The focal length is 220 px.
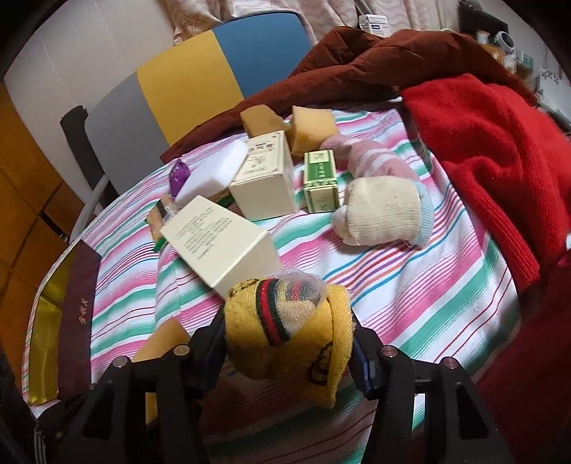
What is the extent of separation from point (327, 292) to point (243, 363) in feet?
0.168

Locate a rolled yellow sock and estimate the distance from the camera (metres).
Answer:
(296, 328), 0.083 metres

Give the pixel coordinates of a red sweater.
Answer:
[482,143]

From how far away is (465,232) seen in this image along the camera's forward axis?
14.0 cm

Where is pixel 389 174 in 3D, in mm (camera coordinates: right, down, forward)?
(92, -66, 169)

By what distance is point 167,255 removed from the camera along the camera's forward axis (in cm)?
23.0

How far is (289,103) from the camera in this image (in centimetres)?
32.3

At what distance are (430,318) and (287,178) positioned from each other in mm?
165

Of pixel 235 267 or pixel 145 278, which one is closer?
pixel 235 267

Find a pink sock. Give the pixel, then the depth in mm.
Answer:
(371,161), 183 mm

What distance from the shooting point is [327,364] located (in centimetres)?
8.2

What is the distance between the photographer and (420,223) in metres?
0.141

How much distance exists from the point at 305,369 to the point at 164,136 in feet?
3.340

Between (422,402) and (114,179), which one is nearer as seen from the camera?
(422,402)

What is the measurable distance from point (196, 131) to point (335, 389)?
491mm

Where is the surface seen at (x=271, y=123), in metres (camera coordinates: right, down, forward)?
(-0.017, -0.171, 0.263)

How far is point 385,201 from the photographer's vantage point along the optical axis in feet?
0.477

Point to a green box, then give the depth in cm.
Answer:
(320, 182), 19.1 cm

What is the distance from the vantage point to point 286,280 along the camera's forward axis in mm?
91

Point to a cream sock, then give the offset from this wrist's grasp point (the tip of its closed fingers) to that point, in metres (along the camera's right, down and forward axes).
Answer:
(385, 214), offset (0.072, -0.062, 0.015)

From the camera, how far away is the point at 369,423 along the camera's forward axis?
9.7cm

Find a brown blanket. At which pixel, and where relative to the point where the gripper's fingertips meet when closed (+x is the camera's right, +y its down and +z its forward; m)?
[357, 68], offset (0.120, -0.338, 0.127)

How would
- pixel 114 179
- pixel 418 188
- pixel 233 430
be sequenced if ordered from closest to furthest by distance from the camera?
pixel 233 430
pixel 418 188
pixel 114 179
